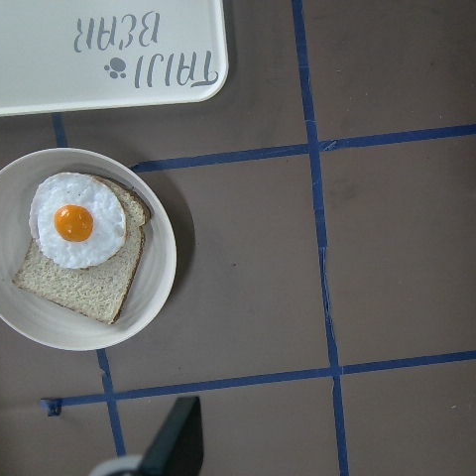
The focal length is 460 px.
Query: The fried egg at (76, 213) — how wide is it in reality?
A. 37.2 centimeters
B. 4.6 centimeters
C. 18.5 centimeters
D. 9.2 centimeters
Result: D.
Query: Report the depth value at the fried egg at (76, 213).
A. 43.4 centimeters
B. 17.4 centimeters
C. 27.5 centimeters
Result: A.
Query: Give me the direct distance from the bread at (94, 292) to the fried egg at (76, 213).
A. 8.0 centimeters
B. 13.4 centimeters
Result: A.
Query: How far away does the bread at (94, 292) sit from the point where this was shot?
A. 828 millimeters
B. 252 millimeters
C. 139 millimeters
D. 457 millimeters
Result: D.
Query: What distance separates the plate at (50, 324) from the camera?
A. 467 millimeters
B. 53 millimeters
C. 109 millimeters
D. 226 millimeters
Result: A.
